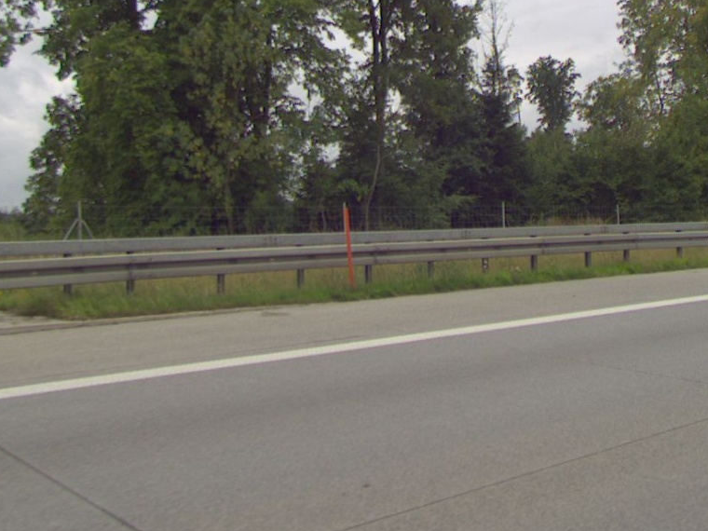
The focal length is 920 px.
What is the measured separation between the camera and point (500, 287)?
14.3m

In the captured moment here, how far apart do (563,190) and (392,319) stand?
1691 inches

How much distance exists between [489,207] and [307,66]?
20.8m

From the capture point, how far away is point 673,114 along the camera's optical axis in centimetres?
6130

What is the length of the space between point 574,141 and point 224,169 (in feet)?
101

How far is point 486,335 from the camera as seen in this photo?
376 inches

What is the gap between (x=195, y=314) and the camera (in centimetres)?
1111

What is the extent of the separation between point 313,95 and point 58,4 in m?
13.2

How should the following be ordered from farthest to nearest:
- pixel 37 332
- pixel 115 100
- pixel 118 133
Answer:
pixel 118 133
pixel 115 100
pixel 37 332

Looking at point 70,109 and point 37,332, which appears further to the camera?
point 70,109

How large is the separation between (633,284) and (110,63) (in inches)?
872

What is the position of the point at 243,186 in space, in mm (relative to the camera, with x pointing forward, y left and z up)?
(35909, 4261, 2940)

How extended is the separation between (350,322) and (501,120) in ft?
142

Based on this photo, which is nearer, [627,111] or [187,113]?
[187,113]

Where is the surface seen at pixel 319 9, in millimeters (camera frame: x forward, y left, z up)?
(34424, 1291, 9319)

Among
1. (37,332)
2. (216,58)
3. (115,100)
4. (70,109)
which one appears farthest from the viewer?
(70,109)

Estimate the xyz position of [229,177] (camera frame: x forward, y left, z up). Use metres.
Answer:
(33.95, 4.56, 3.11)

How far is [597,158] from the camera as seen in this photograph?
53.2 m

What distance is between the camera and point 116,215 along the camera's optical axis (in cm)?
3489

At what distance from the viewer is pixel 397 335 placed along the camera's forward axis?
31.5 feet

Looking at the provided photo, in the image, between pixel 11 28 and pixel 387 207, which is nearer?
pixel 11 28

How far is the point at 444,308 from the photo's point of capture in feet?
38.4

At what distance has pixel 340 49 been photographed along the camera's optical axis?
114ft
